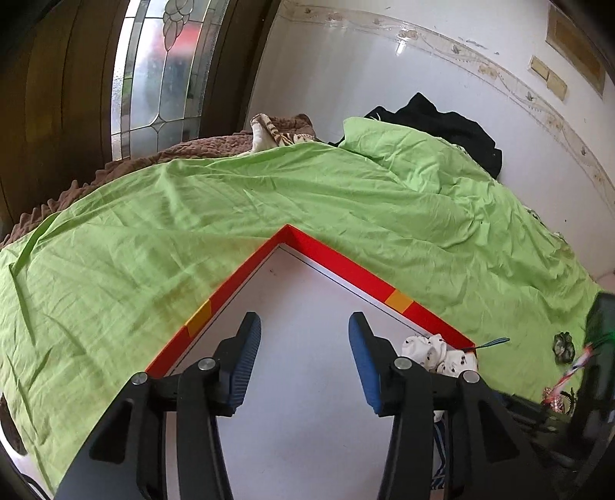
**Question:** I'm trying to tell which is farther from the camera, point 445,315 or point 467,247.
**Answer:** point 467,247

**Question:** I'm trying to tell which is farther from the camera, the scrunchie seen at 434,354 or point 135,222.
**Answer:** point 135,222

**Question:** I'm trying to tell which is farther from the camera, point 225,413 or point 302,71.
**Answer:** point 302,71

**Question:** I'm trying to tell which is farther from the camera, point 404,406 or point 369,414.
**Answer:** point 369,414

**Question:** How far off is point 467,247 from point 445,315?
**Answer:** 9.7 in

